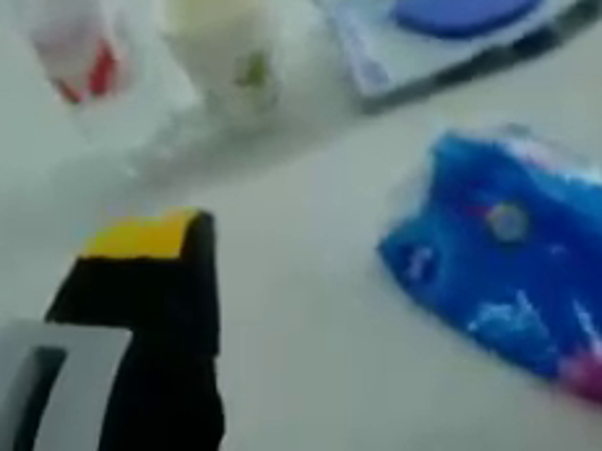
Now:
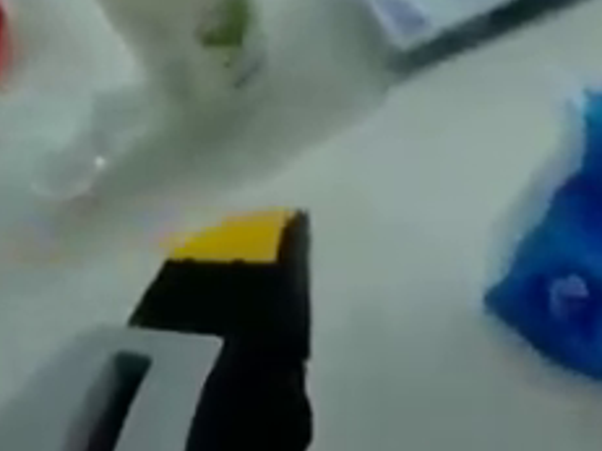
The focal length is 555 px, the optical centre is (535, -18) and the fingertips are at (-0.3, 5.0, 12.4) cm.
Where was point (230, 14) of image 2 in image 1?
[253, 67]
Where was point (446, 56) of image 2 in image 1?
[403, 103]
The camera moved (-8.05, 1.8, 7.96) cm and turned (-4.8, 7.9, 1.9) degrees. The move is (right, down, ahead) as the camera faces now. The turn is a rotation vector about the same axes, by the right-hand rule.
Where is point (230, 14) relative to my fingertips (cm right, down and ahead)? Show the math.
In image 1: (253, 67)
Lens distortion: too large to triangulate
Depth by eye ≈ 16.0 cm
Right of the camera ≈ -9.9 cm
Down from the camera ≈ 1.0 cm
Offset = (right, down, depth) - fingertips = (-9.9, 1.0, 16.0) - (-0.3, 5.0, 12.4) = (-9.6, -4.0, 3.6) cm
Between the fingers? no
